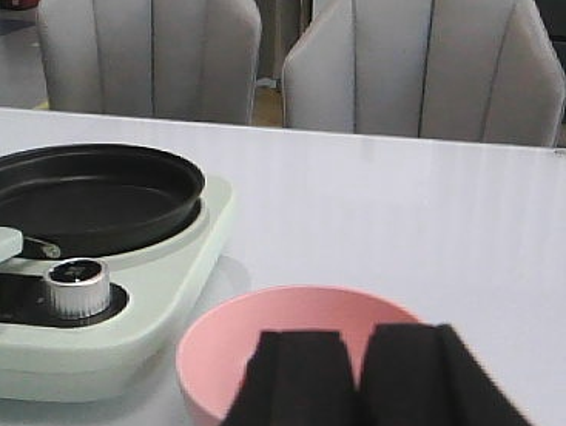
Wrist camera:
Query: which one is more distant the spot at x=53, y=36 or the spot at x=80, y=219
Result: The spot at x=53, y=36 is farther.
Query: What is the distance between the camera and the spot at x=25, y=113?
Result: That's 95.0 centimetres.
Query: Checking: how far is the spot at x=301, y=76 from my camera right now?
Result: About 128.7 centimetres from the camera.
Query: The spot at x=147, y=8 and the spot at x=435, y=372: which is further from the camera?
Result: The spot at x=147, y=8 is more distant.
